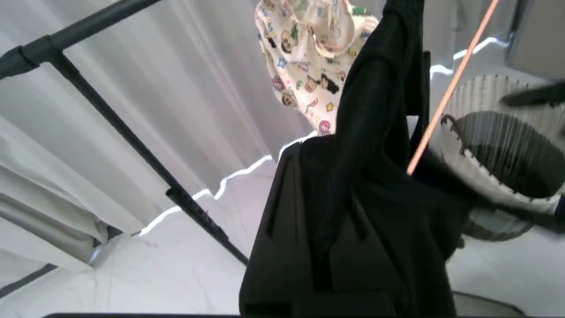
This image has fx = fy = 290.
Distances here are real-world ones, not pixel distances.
distance from the spot at pixel x=76, y=126 to the spot at pixel x=216, y=273: 0.9 m
range to the spot at pixel x=111, y=21: 0.5 m
the spot at pixel x=188, y=251 camera range: 1.5 m
point-to-point distance the spot at pixel x=523, y=71–the spot at pixel x=111, y=21: 2.1 m
the spot at pixel x=76, y=126 z-depth: 1.2 m
the spot at pixel x=295, y=38 depth (from camera): 0.6 m
the spot at pixel x=216, y=273 depth (from camera): 1.3 m
